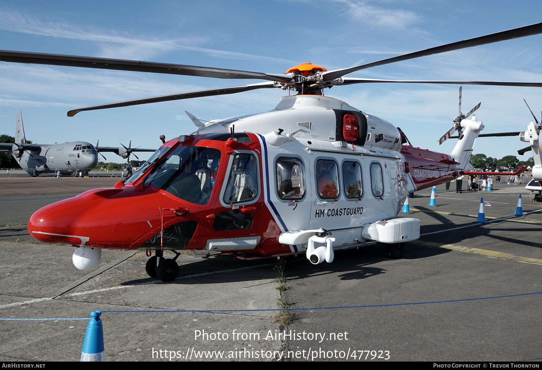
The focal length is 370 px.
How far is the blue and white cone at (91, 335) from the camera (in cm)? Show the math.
Edge pixels: (92, 311), (92, 361)
Actual span ≈ 33.4 cm
Span in pixels = 361 - 311 = 50 px
Distance = focal length · actual span / span in pixels = 370 · 33.4 / 50 = 247.2 cm
